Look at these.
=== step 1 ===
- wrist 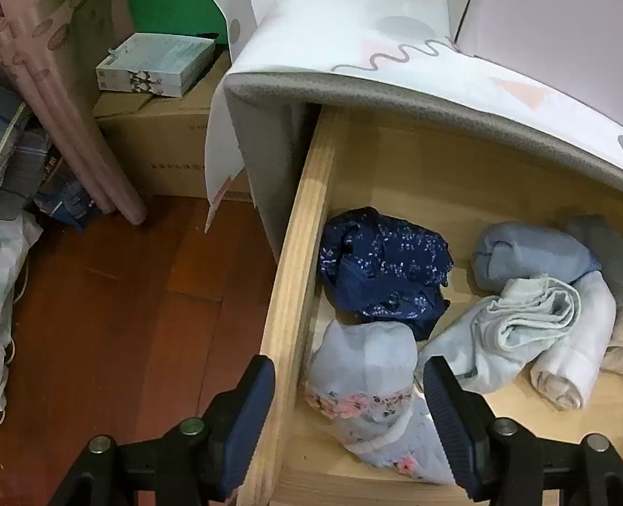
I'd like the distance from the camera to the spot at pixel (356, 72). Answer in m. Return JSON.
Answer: {"estimate_m": 0.116}
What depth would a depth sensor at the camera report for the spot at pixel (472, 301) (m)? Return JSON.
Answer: {"estimate_m": 0.219}
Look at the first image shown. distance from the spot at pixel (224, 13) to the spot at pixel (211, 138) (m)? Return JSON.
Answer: {"estimate_m": 0.277}
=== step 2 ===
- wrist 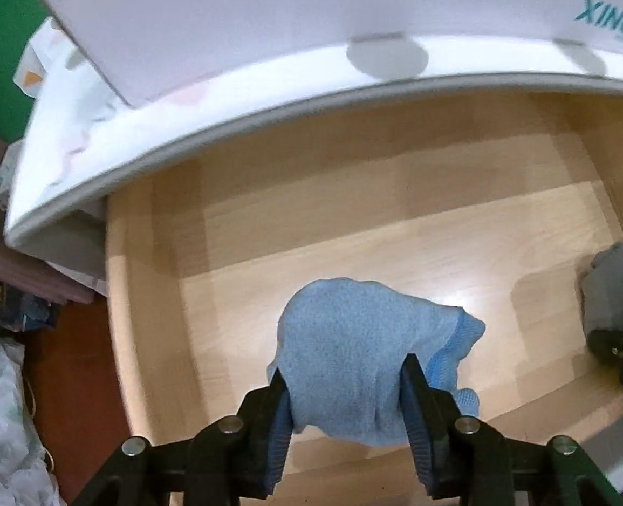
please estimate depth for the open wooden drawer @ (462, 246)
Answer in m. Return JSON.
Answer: {"estimate_m": 0.220}
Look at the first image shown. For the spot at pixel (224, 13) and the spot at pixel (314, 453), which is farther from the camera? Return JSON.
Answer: {"estimate": "spot at pixel (224, 13)"}
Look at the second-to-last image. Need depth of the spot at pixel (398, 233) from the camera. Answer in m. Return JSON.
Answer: {"estimate_m": 0.202}
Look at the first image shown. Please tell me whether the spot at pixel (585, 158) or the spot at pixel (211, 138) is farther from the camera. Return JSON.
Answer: {"estimate": "spot at pixel (211, 138)"}
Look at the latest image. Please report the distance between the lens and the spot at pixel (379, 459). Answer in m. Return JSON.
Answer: {"estimate_m": 0.182}
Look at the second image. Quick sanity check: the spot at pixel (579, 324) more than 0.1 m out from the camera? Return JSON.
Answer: {"estimate": true}
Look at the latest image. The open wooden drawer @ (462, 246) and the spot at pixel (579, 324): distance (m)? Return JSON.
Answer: {"estimate_m": 0.116}
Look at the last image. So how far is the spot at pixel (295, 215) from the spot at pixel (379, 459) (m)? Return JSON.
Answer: {"estimate_m": 0.181}
